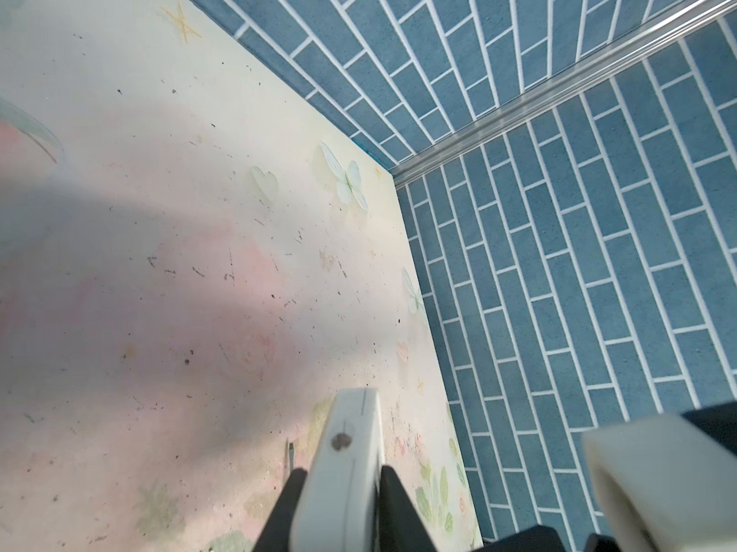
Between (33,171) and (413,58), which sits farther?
(413,58)

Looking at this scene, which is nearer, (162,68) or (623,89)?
(162,68)

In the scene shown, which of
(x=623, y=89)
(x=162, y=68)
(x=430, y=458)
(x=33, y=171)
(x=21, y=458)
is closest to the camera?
(x=21, y=458)

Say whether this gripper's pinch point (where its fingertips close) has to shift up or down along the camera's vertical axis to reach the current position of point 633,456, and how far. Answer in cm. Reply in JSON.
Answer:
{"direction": "up", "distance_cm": 2.5}

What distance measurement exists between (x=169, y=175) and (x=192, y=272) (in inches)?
2.69

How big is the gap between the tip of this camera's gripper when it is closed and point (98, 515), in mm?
133

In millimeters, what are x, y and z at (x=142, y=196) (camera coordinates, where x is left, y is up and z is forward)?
(149, 48, 194)

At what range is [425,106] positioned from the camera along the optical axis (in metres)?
0.57

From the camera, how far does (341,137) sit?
0.50m

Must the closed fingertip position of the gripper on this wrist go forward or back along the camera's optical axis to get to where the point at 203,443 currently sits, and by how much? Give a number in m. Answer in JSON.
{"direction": "forward", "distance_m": 0.089}

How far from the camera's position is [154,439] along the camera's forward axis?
156 millimetres

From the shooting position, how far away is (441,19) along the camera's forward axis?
16.64 inches

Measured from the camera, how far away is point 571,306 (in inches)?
22.34

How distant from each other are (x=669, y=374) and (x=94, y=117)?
2.405 ft

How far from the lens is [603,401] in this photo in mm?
532

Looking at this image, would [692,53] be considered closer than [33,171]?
No

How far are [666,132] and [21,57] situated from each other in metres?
0.74

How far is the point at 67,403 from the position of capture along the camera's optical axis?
13.0 cm

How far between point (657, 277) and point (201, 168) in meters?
0.64

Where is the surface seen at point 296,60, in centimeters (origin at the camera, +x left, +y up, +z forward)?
(9.6, 25.7, 41.4)

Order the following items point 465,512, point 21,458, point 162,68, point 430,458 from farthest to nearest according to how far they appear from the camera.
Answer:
point 465,512 → point 430,458 → point 162,68 → point 21,458

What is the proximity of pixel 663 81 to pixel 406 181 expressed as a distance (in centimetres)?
41.6

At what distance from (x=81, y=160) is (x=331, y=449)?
21.1 cm

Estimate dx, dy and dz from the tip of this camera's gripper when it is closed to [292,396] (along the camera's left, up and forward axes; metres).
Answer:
(0.057, -0.039, 0.164)

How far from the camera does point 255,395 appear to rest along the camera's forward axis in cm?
22.2

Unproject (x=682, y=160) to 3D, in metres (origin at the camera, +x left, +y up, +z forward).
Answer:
(-0.461, 0.156, 0.522)

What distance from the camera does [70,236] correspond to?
153 mm
